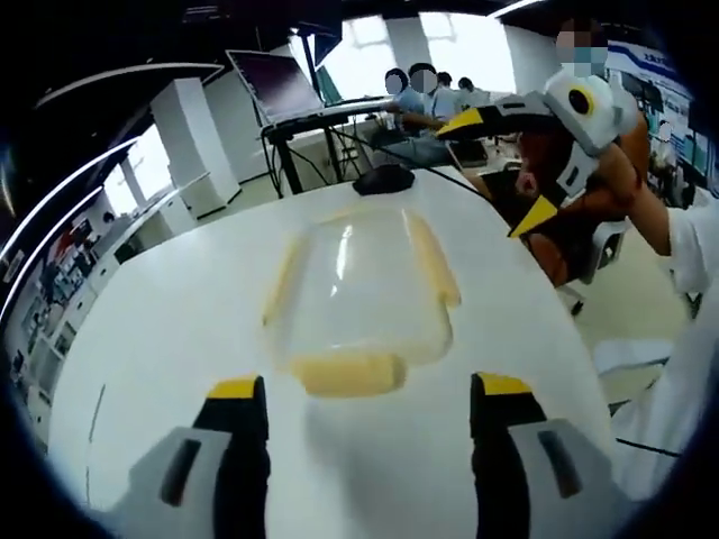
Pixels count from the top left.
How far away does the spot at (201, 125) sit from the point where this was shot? approximately 259.6 centimetres
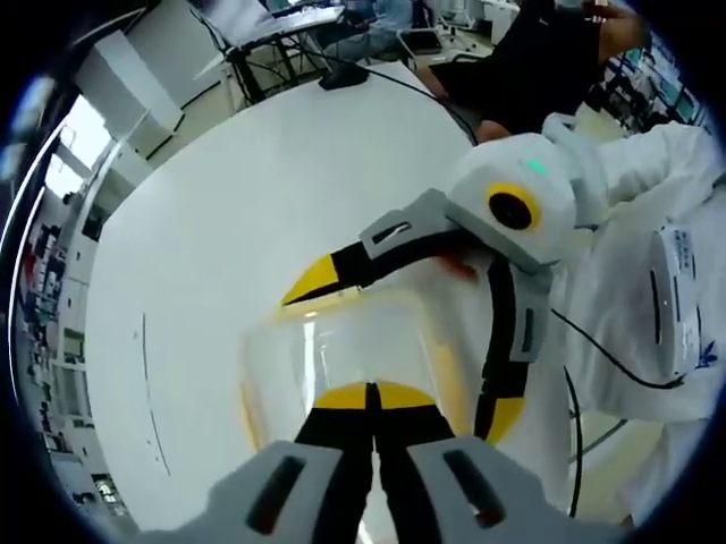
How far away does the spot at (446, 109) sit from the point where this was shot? approximately 30.0 centimetres
